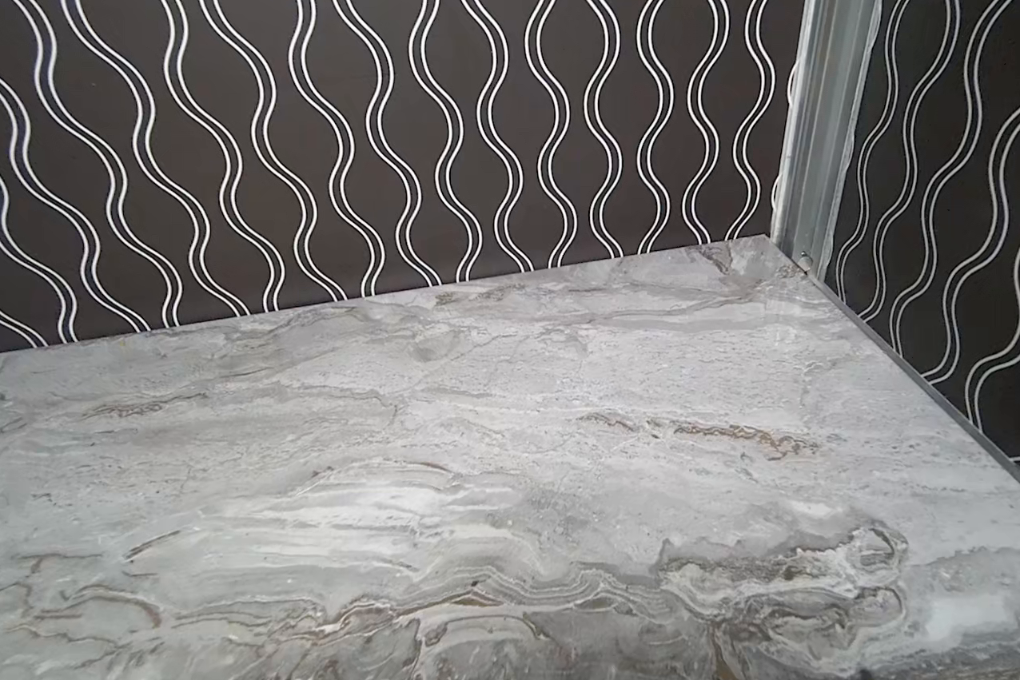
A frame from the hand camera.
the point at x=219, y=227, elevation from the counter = 5.3 cm
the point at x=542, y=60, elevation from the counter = 13.3 cm
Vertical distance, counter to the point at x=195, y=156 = 10.1 cm
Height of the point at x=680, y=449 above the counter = 0.0 cm
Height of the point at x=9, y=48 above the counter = 17.1 cm
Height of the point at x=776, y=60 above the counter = 11.6 cm
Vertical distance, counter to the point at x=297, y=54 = 15.2 cm
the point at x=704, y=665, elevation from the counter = 0.0 cm
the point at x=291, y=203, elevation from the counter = 6.2 cm
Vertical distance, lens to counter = 19.5 cm
